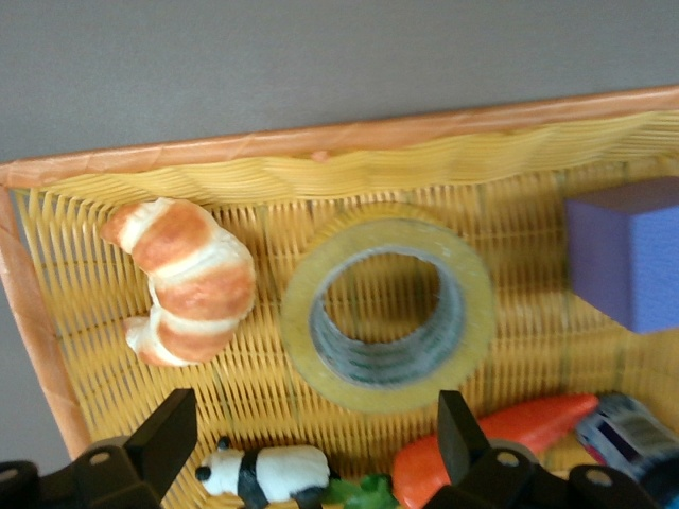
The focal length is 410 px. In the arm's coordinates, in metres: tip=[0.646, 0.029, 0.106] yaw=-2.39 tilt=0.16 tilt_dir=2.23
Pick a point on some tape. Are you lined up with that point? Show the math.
Tape: at (399, 375)
Spot straight below the gripper: (326, 339)
Error right in the picture: about 0.041 m
Error up in the picture: about -0.023 m
Picture right, in the arm's axes = (cos(yaw), sin(yaw)) = (cos(-2.39), sin(-2.39)) = (-0.731, -0.683)
Picture up, in the arm's axes = (-sin(yaw), cos(yaw)) = (0.683, -0.731)
Move = error right * picture right + error up * picture up = 0.041 * (-0.731, -0.683) + (-0.023) * (0.683, -0.731) = (-0.046, -0.011) m
New position = tip + move = (0.646, 0.029) + (-0.046, -0.011) = (0.600, 0.018) m
Distance to move = sqrt((-0.046)^2 + (-0.011)^2) = 0.047 m
Lined up (within 0.02 m)? 0.047 >= 0.02, so no
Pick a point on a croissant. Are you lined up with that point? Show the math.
Croissant: at (198, 267)
Spot straight below the gripper: (326, 339)
Error right in the picture: about -0.063 m
Error up in the picture: about 0.047 m
Picture right, in the arm's axes = (cos(yaw), sin(yaw)) = (cos(-2.39), sin(-2.39)) = (-0.731, -0.683)
Picture up, in the arm's axes = (-sin(yaw), cos(yaw)) = (0.683, -0.731)
Move = error right * picture right + error up * picture up = -0.063 * (-0.731, -0.683) + 0.047 * (0.683, -0.731) = (0.078, 0.009) m
New position = tip + move = (0.646, 0.029) + (0.078, 0.009) = (0.724, 0.038) m
Distance to move = sqrt(0.078^2 + 0.009^2) = 0.079 m
Lined up (within 0.02 m)? 0.079 >= 0.02, so no
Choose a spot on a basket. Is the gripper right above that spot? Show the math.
Basket: at (493, 172)
Spot straight below the gripper: (326, 339)
Error right in the picture: about 0.095 m
Error up in the picture: about 0.089 m
Picture right, in the arm's axes = (cos(yaw), sin(yaw)) = (cos(-2.39), sin(-2.39)) = (-0.731, -0.683)
Picture up, in the arm's axes = (-sin(yaw), cos(yaw)) = (0.683, -0.731)
Move = error right * picture right + error up * picture up = 0.095 * (-0.731, -0.683) + 0.089 * (0.683, -0.731) = (-0.009, -0.130) m
New position = tip + move = (0.646, 0.029) + (-0.009, -0.130) = (0.637, -0.101) m
Distance to move = sqrt((-0.009)^2 + (-0.130)^2) = 0.130 m
Lined up (within 0.02 m)? 0.130 >= 0.02, so no
